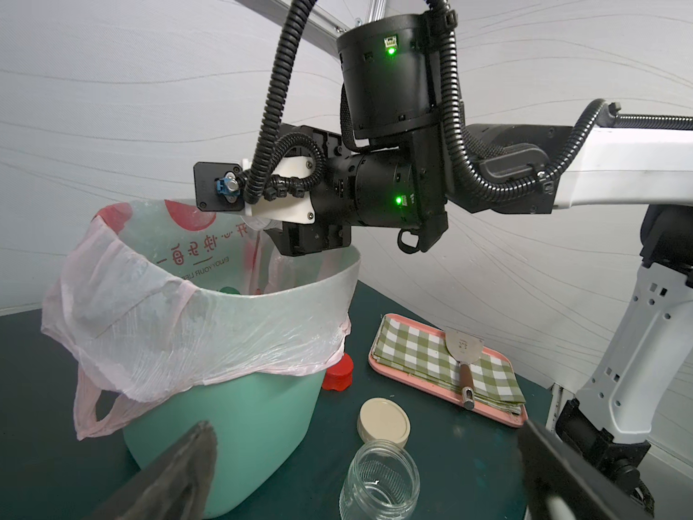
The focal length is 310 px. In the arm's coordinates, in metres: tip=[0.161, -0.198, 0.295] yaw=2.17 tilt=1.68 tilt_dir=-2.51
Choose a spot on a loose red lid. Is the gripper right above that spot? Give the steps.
Loose red lid: at (337, 375)
Spot straight below the gripper: below the picture
Gap right in the picture ≈ 0.016 m
Gap up in the picture ≈ 0.339 m
Picture right, in the arm's axes = (cos(yaw), sin(yaw)) = (cos(2.17), sin(2.17)) = (-0.564, 0.826)
Picture up, in the arm's axes = (-sin(yaw), cos(yaw)) = (-0.826, -0.564)
Move = gap right × picture right + gap up × picture up = 0.016 × (-0.564, 0.826) + 0.339 × (-0.826, -0.564) = (-0.289, -0.178) m
Goal = tip + move = (0.161, -0.198) + (-0.289, -0.178) = (-0.128, -0.376) m
Length of the move = √((-0.289)² + (-0.178)²) = 0.339 m
Lined up (within 0.02 m)? 0.339 ≥ 0.02, so no
